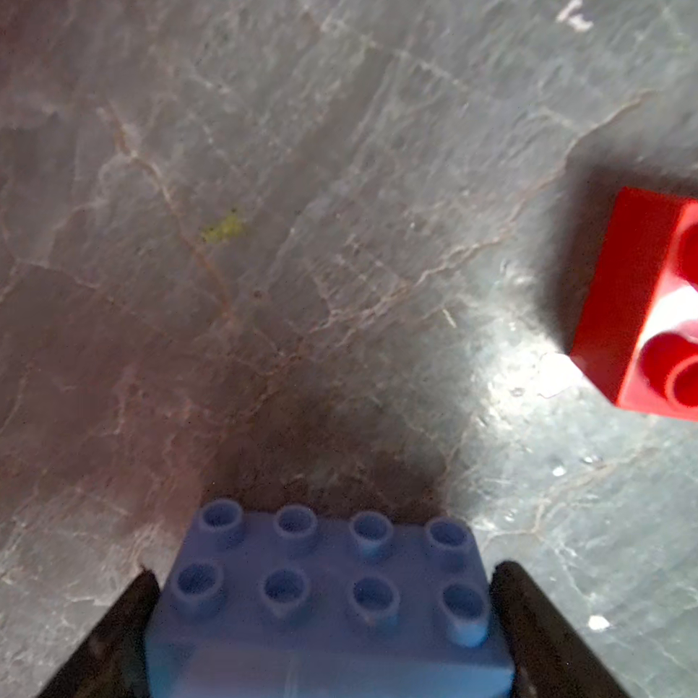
end effector tip to the blue lego brick at (323, 624) distance ... 1.0 centimetres.
